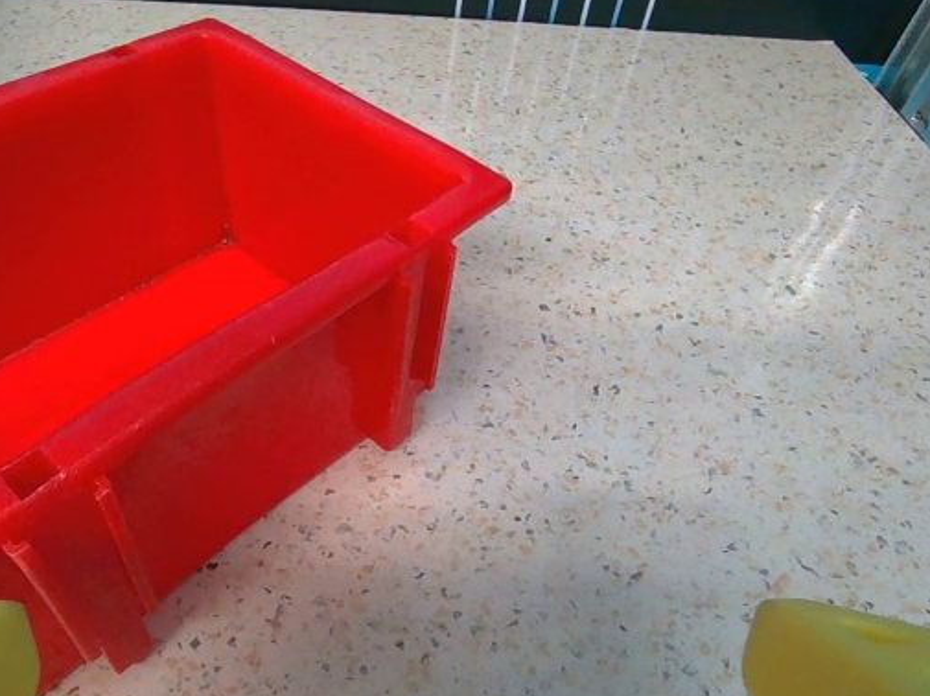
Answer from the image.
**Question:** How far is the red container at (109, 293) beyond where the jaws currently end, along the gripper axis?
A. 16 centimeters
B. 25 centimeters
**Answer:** A

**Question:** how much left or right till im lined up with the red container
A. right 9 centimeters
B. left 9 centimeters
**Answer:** B

